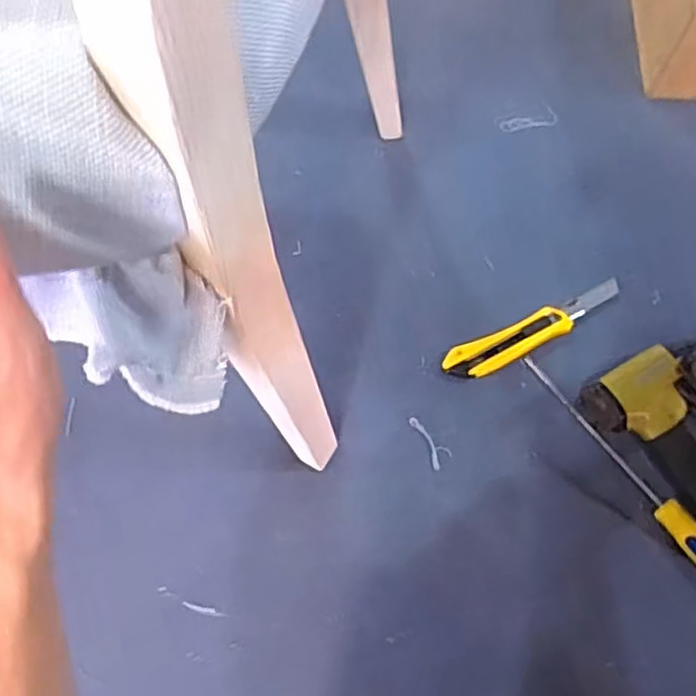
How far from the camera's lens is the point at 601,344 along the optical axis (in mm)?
701

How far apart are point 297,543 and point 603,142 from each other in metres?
0.55

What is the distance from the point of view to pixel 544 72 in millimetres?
820

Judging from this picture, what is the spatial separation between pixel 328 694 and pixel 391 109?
55.6 cm

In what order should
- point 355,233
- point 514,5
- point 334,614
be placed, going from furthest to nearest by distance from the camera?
point 514,5 > point 355,233 > point 334,614

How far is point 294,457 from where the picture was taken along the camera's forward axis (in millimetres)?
652

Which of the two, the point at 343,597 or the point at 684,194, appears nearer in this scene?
the point at 343,597

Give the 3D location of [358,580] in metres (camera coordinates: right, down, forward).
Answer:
(0.010, 0.205, 0.627)

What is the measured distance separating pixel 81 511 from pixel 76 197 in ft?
1.32

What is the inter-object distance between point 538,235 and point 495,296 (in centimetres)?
9.4

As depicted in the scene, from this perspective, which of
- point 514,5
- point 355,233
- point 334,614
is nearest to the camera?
point 334,614

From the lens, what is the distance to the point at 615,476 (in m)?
0.66

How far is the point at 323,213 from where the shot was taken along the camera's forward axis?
74.7cm

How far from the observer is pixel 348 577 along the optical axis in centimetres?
62.7

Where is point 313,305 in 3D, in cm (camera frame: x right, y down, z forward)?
(-3.3, -4.2, 70.5)

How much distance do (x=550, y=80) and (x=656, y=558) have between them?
21.21 inches

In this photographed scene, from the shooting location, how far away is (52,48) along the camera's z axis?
0.821 ft

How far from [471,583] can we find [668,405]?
0.25 meters

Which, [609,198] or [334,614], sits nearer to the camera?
[334,614]

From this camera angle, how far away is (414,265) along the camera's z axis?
729 mm

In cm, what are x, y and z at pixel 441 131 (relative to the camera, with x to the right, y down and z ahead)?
(10.5, -24.2, 79.1)

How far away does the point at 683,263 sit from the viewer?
2.454 ft

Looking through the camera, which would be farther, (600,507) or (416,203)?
(416,203)
